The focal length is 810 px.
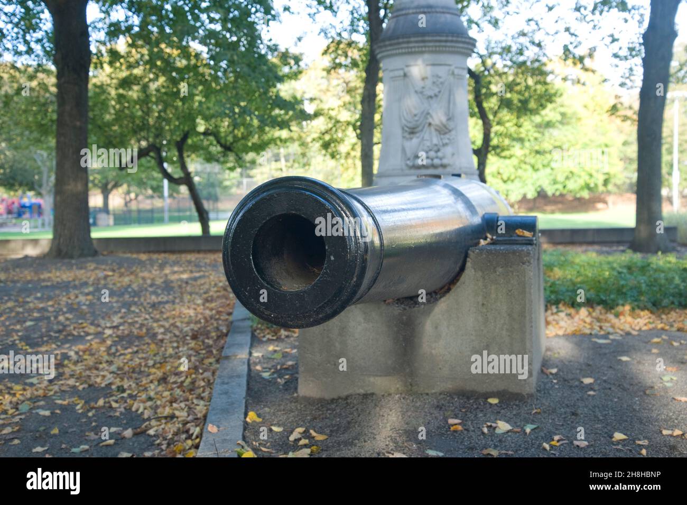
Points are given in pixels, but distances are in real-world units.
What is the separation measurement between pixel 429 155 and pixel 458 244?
17.7ft

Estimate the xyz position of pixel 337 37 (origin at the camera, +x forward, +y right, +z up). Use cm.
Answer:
(2344, -16, 624)

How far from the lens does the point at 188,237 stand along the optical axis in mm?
21609

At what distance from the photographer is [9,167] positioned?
4450 cm

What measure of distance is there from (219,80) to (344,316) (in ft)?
48.5

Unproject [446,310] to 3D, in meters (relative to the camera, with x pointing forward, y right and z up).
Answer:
(5.36, 0.68, -0.38)

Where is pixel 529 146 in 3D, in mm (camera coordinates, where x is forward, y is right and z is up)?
(34875, 8039, 4584)

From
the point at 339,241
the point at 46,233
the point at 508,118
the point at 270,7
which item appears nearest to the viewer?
the point at 339,241

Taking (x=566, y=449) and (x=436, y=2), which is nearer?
(x=566, y=449)

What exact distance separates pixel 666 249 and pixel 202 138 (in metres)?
14.6

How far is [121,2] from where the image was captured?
18141 mm

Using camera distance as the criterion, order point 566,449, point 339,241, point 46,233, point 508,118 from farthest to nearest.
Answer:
point 46,233 > point 508,118 > point 566,449 > point 339,241

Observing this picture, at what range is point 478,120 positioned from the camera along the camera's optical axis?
32.5 metres

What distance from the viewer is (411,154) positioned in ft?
34.1

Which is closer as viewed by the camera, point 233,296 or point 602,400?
point 602,400

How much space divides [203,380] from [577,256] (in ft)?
23.8

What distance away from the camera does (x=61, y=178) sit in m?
16.7

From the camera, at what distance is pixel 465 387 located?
17.7ft

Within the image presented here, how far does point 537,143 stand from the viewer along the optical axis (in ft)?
124

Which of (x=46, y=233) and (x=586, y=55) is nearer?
(x=586, y=55)

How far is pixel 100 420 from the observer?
18.8 feet

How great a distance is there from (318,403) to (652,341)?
3.30 meters

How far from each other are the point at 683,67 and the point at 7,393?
19621mm
